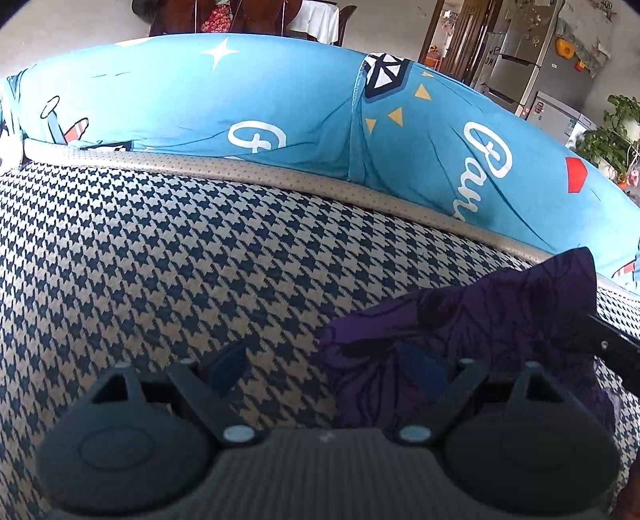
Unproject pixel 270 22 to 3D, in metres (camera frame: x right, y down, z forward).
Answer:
(-0.269, -1.219, 1.024)

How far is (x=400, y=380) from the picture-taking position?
16.5 centimetres

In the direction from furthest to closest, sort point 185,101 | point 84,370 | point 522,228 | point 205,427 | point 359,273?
point 522,228 > point 185,101 > point 359,273 > point 84,370 > point 205,427

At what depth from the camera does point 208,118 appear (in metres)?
0.316

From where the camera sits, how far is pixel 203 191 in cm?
30.6

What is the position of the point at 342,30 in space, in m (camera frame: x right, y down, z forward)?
(0.102, -1.611, 1.455)

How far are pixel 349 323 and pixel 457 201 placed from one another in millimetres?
265

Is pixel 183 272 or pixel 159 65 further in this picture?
pixel 159 65

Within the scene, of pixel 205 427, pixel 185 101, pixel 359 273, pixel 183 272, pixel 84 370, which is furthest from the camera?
pixel 185 101

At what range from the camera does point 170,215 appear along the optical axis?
27.0 centimetres

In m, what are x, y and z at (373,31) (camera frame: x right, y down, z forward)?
(0.583, -3.025, 2.724)

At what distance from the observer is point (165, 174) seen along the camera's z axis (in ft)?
1.051

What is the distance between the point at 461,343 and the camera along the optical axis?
168 mm

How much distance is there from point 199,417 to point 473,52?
4.594 meters

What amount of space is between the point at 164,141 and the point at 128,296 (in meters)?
0.240

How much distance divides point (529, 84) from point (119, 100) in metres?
2.305

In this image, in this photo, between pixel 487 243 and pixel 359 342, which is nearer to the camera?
pixel 359 342

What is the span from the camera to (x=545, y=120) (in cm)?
136.2

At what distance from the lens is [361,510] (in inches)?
1.55

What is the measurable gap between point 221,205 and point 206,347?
0.160 meters

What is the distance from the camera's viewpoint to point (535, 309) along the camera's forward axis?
199mm

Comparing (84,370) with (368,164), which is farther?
(368,164)

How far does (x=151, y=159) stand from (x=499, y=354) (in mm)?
427
